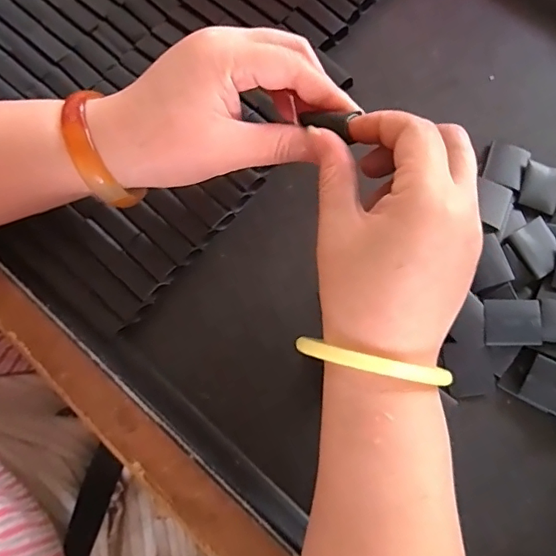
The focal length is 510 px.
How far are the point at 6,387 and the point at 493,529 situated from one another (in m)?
0.36

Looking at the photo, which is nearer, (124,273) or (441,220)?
(441,220)

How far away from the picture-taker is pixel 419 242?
0.648 ft

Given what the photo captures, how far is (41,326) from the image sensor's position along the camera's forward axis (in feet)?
1.14

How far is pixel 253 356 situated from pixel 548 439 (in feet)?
0.58

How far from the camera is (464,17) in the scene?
0.35 meters

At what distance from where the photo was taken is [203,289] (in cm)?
32.3

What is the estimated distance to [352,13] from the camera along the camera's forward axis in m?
0.34

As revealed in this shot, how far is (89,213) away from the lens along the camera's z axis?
1.081 feet

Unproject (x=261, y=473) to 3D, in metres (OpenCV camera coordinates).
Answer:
(-0.008, 0.109, 0.297)

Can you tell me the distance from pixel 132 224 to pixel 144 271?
0.103ft

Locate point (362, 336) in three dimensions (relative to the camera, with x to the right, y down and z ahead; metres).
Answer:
(0.035, 0.024, 0.208)

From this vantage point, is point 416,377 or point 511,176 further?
point 511,176

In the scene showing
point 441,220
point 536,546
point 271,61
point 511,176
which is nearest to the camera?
point 441,220

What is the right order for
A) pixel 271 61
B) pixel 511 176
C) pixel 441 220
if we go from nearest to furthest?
pixel 441 220, pixel 271 61, pixel 511 176

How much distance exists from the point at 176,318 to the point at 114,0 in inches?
9.01

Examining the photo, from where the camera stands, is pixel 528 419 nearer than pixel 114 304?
Yes

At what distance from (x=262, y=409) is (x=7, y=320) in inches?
6.99

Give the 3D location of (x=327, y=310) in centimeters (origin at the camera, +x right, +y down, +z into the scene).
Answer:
(2.2, 1.3, 22.0)

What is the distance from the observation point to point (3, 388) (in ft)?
1.38

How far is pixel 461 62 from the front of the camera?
33.8 cm

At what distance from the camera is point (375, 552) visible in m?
0.20

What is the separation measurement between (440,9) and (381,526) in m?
0.33
